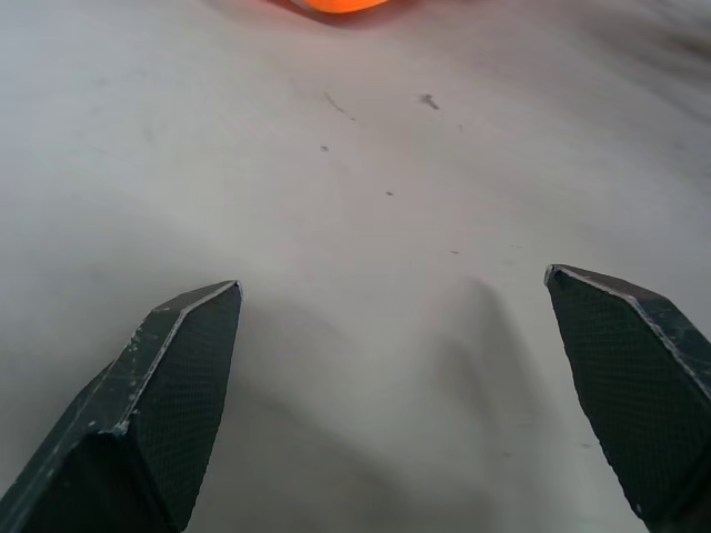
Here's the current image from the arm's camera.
[request] Between the point at 113,385 and the point at 359,129, how far is it? [cm]
[reply] 11.3 cm
[request] How far away does the point at 40,319 sit from the point where this was shot? [cm]
[reply] 9.2 cm
[request] Depth to the point at 359,129, please. [cm]
[reply] 14.8 cm
[request] Which one is deeper in the image, the point at 113,385 or the point at 478,315?
[reply] The point at 478,315
[request] Is the separation between the point at 199,199 and the camera under 20 cm? (Y/N)
[reply] Y
[request] Depth estimate for the point at 309,474, please. [cm]
[reply] 8.5 cm
[request] Is the camera more than 20 cm away from the point at 192,298? (Y/N)
[reply] N
[request] Please give distance of the point at 478,315 from the point at 40,319. [cm]
[reply] 10.2 cm
